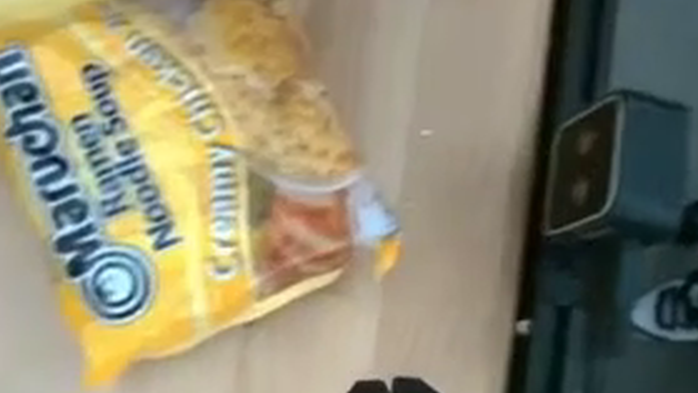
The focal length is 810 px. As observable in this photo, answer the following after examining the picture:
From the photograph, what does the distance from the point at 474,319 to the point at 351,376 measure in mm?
51

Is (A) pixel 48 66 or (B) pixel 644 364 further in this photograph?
(B) pixel 644 364

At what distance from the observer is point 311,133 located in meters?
0.266

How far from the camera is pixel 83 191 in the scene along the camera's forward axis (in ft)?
0.788

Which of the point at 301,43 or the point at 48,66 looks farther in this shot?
the point at 301,43

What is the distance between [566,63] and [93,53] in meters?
0.183

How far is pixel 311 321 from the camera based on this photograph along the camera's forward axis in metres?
0.286

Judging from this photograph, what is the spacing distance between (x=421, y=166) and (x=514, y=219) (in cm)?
4.1

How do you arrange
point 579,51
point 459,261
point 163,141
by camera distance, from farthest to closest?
point 579,51, point 459,261, point 163,141

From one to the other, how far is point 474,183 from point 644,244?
0.070 metres

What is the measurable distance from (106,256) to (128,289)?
0.012m

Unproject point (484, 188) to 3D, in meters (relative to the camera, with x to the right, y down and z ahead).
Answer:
(0.051, -0.002, 0.314)

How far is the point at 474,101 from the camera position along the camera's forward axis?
0.323 meters

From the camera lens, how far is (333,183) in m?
0.267

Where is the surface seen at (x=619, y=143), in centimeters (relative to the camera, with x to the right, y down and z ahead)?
(8.6, -1.6, 26.5)

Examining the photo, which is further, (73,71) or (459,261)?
(459,261)

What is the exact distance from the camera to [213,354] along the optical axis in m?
0.276

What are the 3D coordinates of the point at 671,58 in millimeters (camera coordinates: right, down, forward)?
(496, -209, 1297)

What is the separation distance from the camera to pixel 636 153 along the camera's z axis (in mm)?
264

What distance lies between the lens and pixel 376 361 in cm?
28.6

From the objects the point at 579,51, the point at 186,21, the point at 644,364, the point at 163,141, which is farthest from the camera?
the point at 644,364

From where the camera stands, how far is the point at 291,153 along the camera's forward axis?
0.261m

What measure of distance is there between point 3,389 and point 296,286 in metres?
0.104
